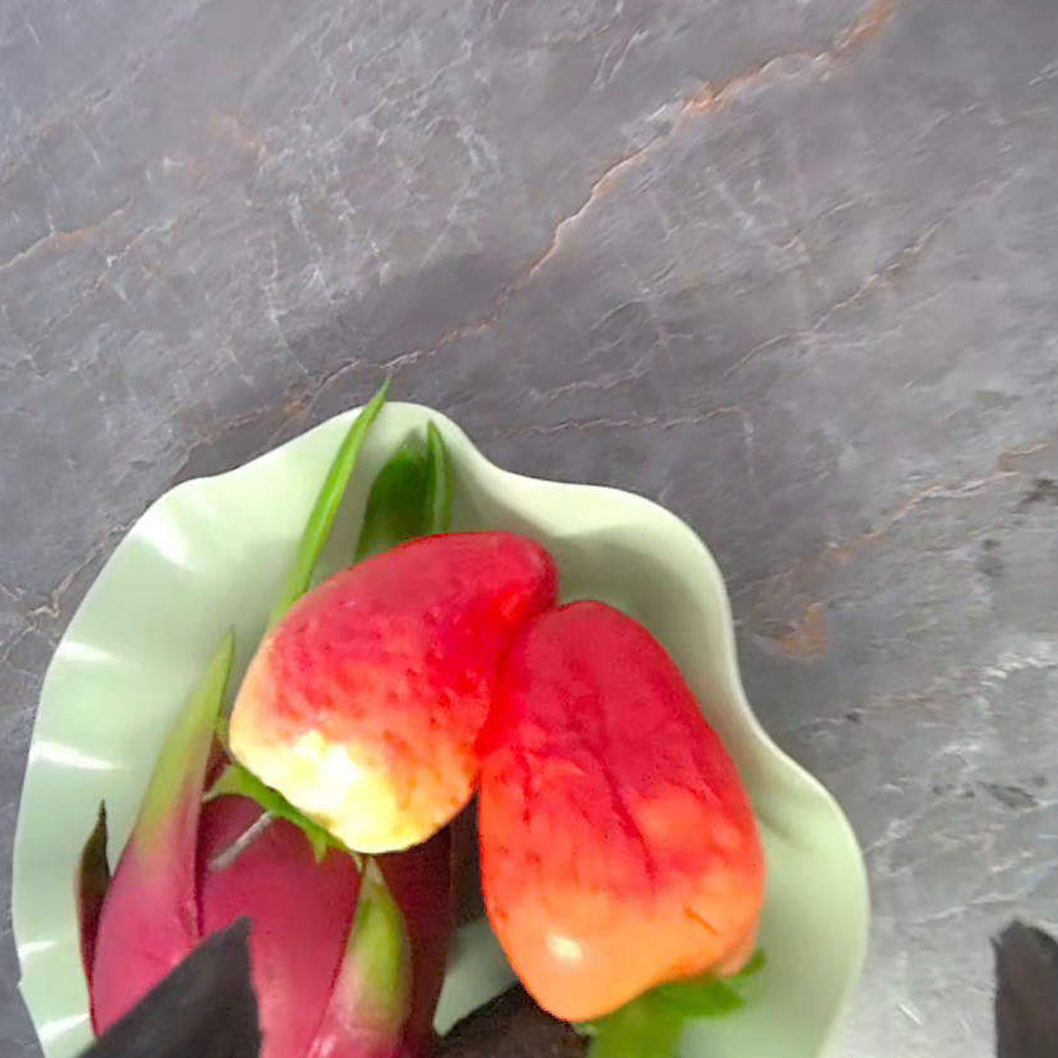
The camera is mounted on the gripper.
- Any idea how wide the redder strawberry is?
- approx. 5.1 cm
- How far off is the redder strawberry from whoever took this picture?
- approx. 15.9 cm
